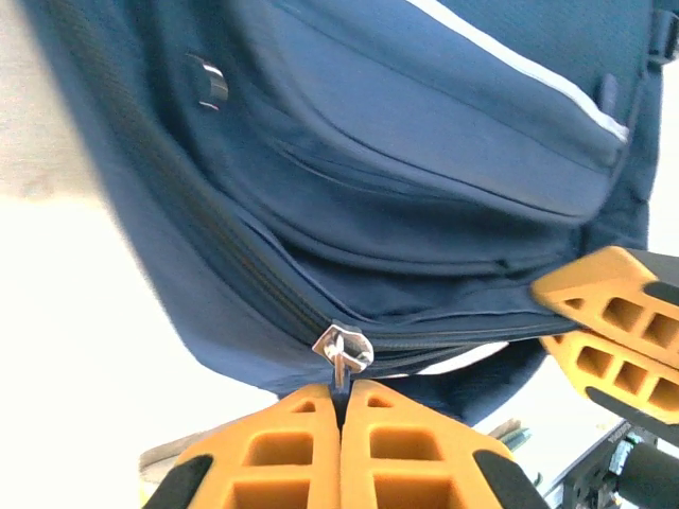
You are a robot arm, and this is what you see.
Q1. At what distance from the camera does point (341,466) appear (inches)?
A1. 2.4

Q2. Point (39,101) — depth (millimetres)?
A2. 131

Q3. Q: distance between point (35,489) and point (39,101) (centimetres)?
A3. 13.5

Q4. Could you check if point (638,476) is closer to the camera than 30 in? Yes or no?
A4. yes

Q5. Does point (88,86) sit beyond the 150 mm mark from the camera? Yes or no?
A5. no

